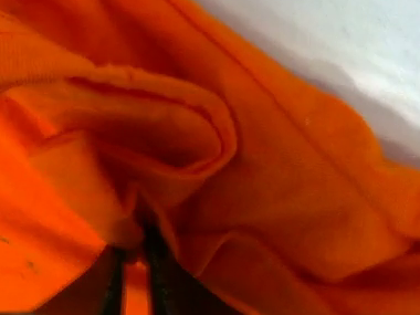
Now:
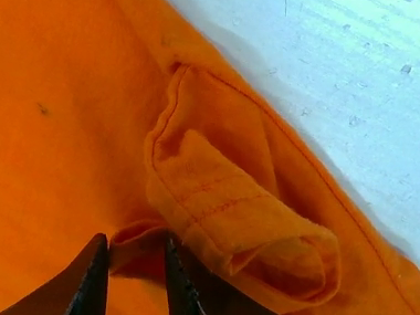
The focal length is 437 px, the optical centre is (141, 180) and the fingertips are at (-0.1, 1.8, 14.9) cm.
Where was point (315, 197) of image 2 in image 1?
[167, 29]
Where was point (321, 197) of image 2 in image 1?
[174, 27]
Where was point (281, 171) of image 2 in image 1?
[113, 2]
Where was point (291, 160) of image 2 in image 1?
out of view
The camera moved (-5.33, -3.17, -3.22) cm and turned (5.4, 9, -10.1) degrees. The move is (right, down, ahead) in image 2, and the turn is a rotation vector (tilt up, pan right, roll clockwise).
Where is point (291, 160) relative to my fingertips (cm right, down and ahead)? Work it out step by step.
Match in image 1: out of view, so can't triangulate
Estimated depth ≈ 13.3 cm
Right of the camera = (x - centre x) × depth / focal length = (291 - 141) × 13.3 / 437 = 4.6 cm
Down from the camera = (y - centre y) × depth / focal length = (160 - 180) × 13.3 / 437 = -0.6 cm
From the fingertips = (right, down, depth) - fingertips = (4.6, -0.6, 13.3) - (-0.1, 1.8, 14.9) = (4.7, -2.4, -1.6) cm
Between the fingers? no
